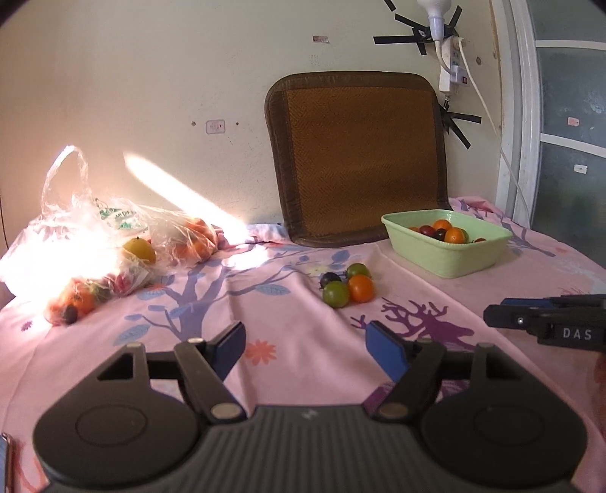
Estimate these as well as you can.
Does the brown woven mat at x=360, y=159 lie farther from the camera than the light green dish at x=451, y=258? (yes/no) Yes.
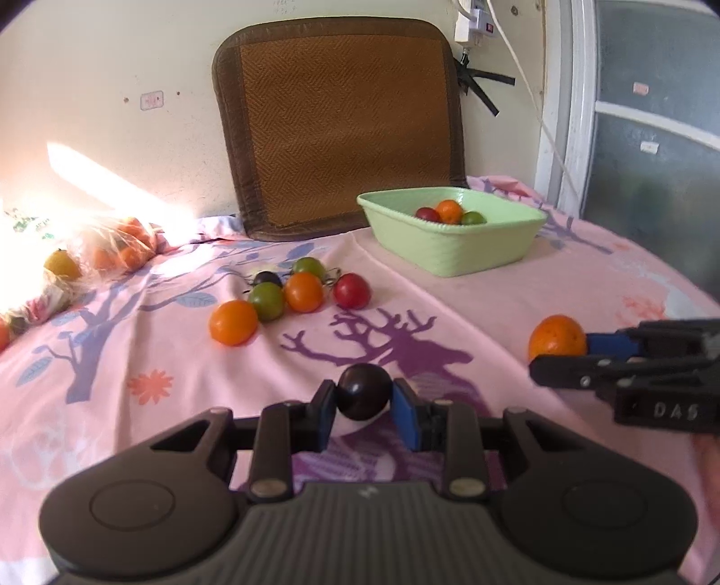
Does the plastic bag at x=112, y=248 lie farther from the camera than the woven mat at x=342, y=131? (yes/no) No.
